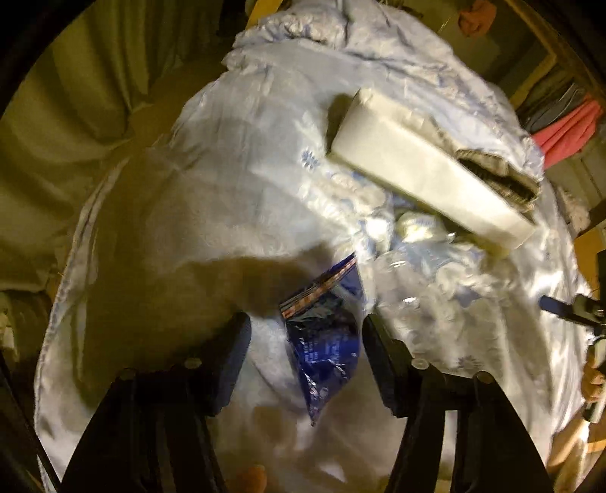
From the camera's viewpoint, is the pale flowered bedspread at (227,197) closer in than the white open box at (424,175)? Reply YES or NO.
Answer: YES
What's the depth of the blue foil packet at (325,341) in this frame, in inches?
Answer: Somewhere near 4.0 inches.
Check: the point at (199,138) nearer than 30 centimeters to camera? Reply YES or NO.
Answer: YES
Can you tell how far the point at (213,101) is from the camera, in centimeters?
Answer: About 22.3 centimeters from the camera.
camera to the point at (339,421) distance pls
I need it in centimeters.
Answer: The point at (339,421) sits about 11.5 centimeters away.
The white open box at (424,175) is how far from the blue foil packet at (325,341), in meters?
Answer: Straight line: 0.201 meters.
